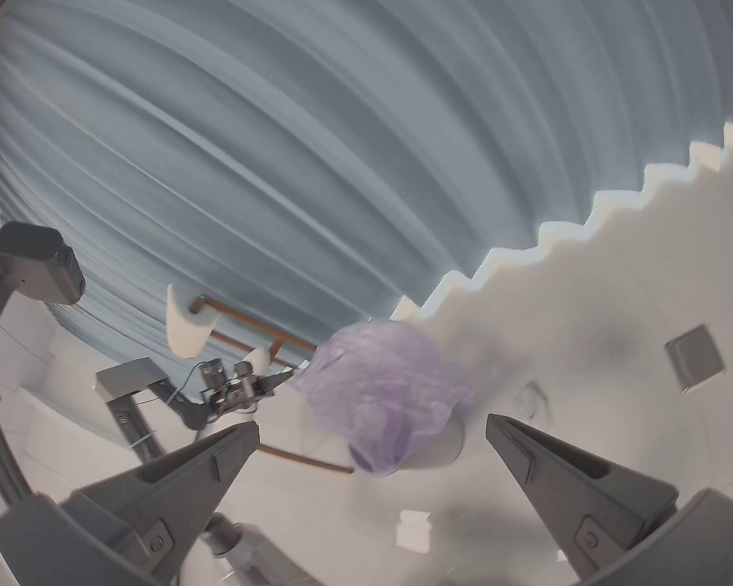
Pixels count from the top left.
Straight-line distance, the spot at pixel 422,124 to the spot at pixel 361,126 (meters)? ~0.133m
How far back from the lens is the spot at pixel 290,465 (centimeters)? 98.8cm or so.
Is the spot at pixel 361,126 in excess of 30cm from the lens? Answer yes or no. yes
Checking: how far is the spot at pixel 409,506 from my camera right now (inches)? I'd estimate 19.7in.
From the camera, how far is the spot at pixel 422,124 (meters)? Maybe 0.452m.
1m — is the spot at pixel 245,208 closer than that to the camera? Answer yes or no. yes
